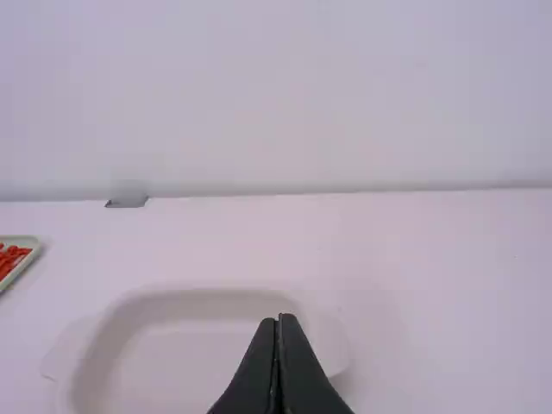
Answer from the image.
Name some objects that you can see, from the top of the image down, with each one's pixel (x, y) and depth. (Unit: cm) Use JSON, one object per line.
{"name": "white plastic tray", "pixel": [30, 241], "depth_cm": 46.0}
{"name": "red chili pepper", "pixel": [4, 269], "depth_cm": 40.5}
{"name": "white plastic tray", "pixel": [166, 351], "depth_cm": 31.3}

